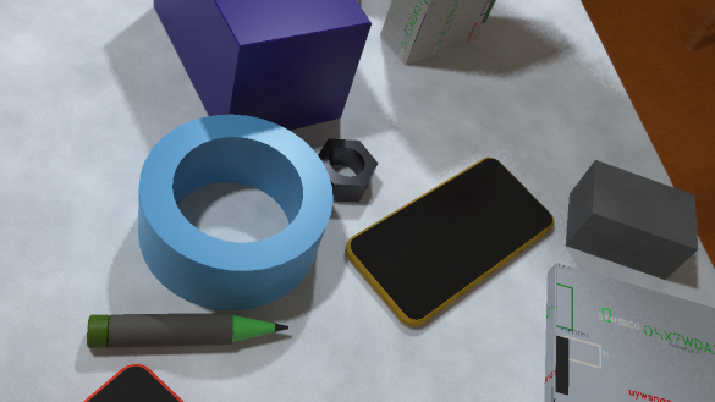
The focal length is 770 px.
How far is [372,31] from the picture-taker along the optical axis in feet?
2.088

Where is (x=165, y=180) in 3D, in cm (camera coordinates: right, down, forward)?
(-11.0, -1.2, 45.1)

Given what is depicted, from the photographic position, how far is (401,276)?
1.631 feet

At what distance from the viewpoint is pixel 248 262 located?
1.419 ft

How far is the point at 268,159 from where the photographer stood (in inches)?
19.40

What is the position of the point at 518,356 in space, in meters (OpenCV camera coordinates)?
(0.104, 0.099, 0.493)

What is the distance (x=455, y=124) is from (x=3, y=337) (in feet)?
1.123

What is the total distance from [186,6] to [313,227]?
0.185 m

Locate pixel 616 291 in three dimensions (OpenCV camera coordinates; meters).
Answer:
(0.178, 0.062, 0.522)

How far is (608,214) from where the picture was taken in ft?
1.710

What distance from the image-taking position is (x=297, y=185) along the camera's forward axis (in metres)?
0.481

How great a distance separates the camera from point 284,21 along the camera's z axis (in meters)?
0.477

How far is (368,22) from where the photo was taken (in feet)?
1.624

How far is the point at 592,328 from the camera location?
0.501 meters

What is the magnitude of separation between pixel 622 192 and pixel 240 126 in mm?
269

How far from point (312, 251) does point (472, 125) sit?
0.671 ft

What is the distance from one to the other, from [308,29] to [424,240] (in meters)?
0.158
